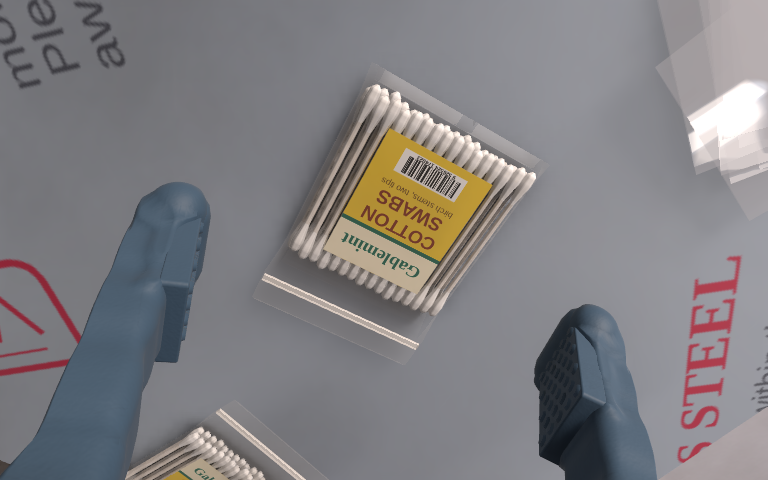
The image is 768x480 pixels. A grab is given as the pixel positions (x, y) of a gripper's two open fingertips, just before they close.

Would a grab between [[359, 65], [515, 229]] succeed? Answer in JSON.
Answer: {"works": true}

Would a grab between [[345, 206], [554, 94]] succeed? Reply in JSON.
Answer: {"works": false, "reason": "finger_hits_object"}

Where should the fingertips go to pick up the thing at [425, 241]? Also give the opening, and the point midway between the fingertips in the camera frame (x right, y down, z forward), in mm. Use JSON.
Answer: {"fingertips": [[303, 156], [497, 256]], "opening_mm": 90, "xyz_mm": [8, -13, 188]}

